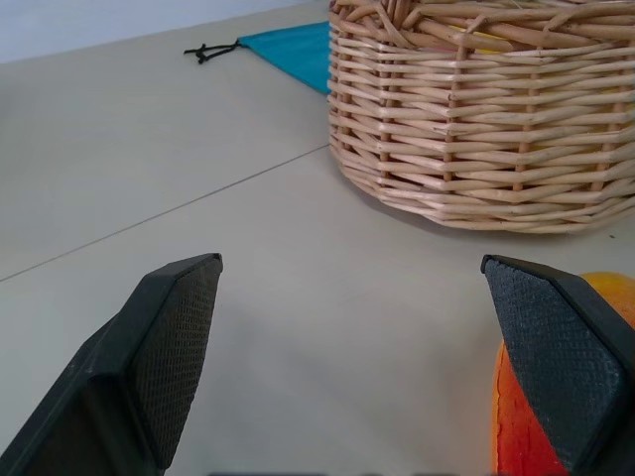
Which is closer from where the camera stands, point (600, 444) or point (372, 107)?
point (600, 444)

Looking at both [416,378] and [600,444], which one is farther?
[416,378]

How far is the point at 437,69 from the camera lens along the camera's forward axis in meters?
0.168

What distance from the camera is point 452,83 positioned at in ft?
0.541

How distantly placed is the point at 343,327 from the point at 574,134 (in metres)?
0.129

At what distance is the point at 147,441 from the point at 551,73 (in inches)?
7.15

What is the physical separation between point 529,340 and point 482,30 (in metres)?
0.130

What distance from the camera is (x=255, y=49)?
0.458m

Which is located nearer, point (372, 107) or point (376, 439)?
point (376, 439)

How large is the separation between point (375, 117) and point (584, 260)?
0.128m

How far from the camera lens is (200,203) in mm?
242

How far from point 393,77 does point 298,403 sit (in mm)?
145

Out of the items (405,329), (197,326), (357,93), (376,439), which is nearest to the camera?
(197,326)

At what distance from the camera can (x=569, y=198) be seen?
181 millimetres

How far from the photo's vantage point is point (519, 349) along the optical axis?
0.085 m

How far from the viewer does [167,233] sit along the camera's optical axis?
0.727 ft

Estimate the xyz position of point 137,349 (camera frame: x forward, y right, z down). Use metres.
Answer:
(0.061, -0.028, 0.017)

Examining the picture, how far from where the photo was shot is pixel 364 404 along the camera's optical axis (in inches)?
5.49

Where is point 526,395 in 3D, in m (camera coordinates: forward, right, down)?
(0.082, 0.044, 0.033)

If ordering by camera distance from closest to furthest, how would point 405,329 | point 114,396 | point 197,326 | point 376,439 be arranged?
point 114,396 → point 197,326 → point 376,439 → point 405,329

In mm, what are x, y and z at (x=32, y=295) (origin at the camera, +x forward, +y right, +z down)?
(189, -139, 27)

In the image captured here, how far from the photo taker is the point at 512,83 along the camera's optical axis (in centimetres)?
15.8
